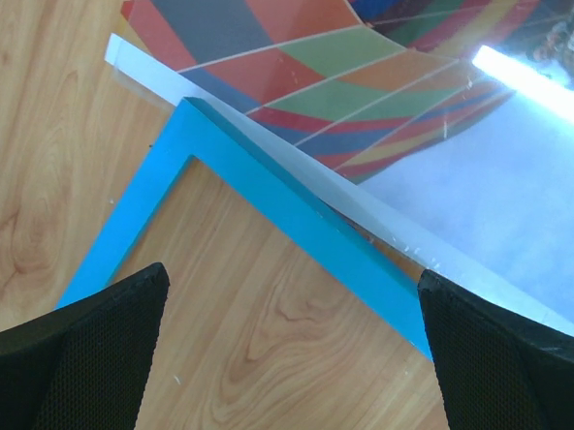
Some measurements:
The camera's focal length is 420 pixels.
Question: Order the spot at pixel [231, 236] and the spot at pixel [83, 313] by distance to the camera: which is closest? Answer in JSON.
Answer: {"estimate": "spot at pixel [83, 313]"}

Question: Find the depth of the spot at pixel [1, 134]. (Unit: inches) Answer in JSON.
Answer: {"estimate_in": 11.0}

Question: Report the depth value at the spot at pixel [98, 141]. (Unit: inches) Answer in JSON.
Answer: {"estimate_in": 10.2}

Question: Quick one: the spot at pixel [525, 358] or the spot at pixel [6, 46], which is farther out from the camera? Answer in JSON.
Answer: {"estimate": "spot at pixel [6, 46]"}

